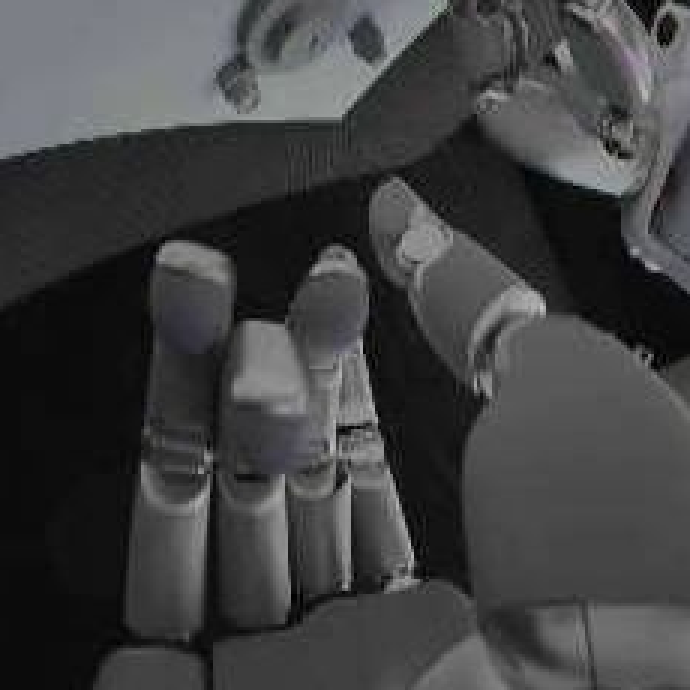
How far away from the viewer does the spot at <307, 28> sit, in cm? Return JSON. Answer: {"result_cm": 17.8}
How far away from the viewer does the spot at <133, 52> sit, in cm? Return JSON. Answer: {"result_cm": 14.9}
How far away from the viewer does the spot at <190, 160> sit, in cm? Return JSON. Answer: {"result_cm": 26.6}
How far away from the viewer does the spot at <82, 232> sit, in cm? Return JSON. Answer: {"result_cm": 23.8}
